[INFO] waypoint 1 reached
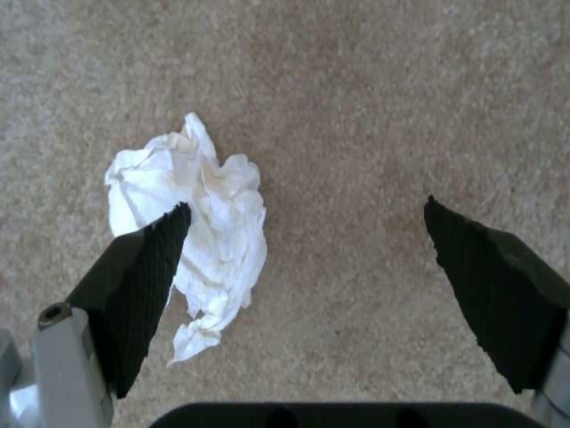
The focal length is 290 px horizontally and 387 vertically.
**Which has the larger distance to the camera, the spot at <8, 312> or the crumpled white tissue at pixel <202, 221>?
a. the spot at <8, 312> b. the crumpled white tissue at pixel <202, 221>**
a

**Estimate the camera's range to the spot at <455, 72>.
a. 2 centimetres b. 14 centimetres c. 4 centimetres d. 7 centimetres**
b

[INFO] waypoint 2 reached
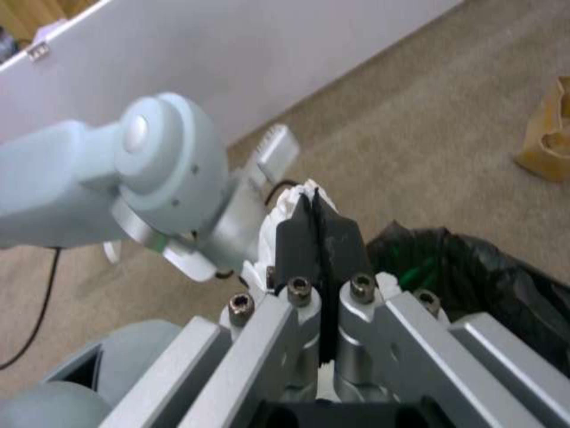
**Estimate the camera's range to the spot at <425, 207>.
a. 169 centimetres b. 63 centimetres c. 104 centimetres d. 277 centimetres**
b

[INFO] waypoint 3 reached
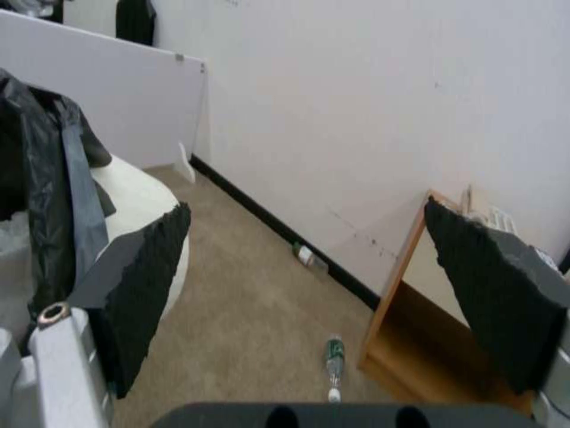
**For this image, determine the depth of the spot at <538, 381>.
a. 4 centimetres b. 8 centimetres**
b

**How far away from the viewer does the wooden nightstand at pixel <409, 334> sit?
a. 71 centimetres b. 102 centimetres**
b

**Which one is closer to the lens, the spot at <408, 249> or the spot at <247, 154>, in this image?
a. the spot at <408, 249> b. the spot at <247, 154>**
a

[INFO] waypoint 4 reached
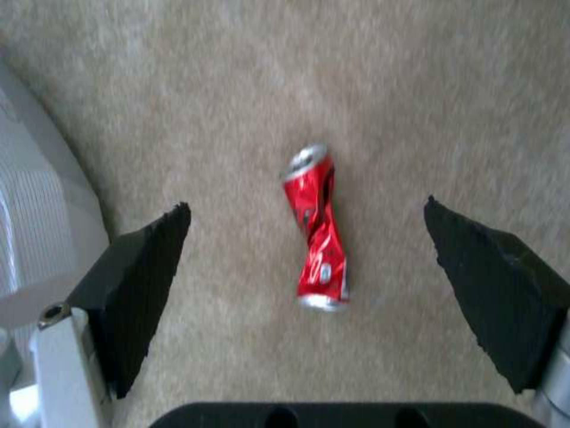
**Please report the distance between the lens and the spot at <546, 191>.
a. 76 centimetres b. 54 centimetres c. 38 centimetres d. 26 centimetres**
d

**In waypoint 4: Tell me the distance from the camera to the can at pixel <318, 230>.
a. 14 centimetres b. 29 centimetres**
b

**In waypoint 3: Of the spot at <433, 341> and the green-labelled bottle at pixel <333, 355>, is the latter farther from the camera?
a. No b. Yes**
a

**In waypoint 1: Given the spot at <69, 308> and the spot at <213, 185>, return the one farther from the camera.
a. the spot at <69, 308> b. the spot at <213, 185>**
b

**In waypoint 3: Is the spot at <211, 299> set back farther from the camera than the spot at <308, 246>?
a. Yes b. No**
b

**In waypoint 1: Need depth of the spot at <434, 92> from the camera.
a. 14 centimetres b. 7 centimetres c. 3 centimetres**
a

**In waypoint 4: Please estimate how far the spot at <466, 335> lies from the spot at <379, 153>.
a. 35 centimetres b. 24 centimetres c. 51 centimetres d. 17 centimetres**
d

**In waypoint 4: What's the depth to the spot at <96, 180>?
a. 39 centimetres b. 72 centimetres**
a

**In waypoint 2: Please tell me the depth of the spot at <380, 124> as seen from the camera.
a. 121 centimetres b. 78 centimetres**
b

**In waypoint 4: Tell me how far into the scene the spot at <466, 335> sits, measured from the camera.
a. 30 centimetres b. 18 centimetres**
a

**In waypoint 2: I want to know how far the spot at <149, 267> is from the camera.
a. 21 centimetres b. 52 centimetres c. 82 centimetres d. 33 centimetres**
c

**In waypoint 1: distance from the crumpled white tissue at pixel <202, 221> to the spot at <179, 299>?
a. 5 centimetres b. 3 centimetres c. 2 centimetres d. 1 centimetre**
a

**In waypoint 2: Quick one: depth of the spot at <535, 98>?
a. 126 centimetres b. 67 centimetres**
b

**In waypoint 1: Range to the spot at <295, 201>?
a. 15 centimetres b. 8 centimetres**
a

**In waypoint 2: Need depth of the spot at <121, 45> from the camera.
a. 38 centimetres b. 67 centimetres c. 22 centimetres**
b

